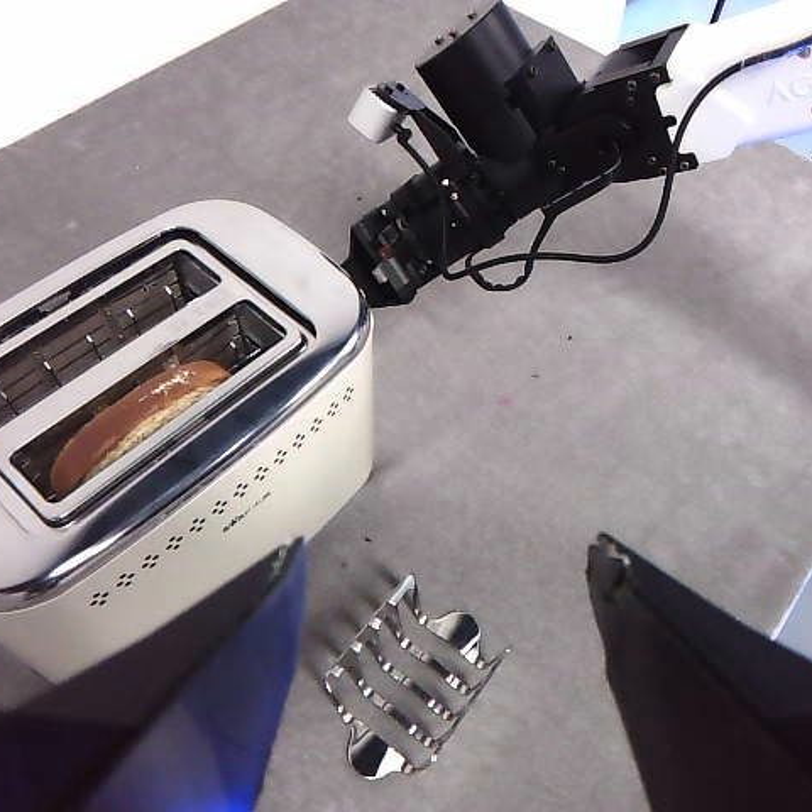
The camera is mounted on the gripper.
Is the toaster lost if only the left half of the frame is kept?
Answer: No.
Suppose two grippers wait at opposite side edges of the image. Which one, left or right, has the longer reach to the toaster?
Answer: Right.
